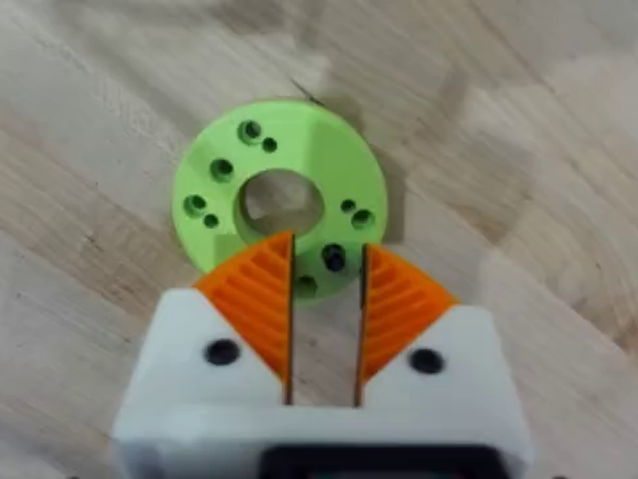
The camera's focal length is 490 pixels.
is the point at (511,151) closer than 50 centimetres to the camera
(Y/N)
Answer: Y
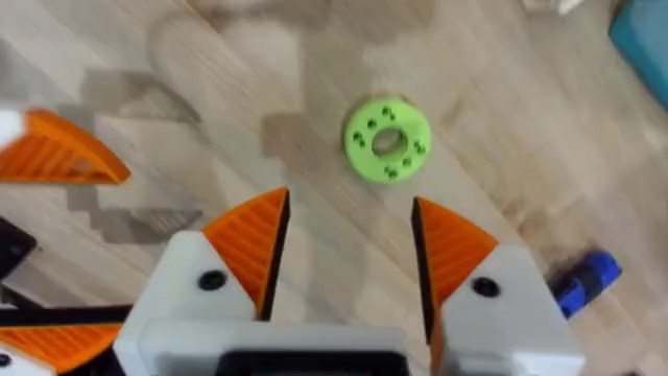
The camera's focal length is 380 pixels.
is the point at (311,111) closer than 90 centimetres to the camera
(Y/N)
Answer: Y
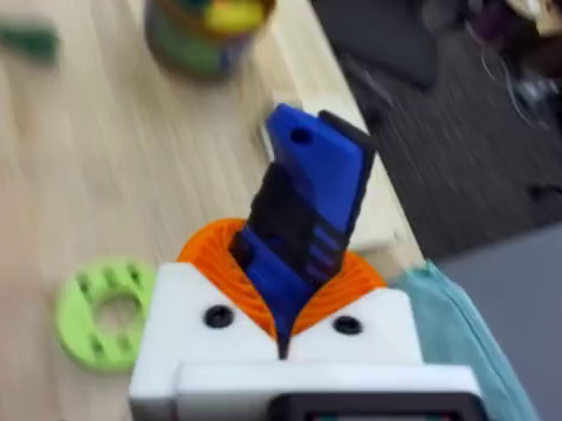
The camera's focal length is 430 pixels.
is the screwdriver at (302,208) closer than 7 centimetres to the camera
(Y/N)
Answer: N
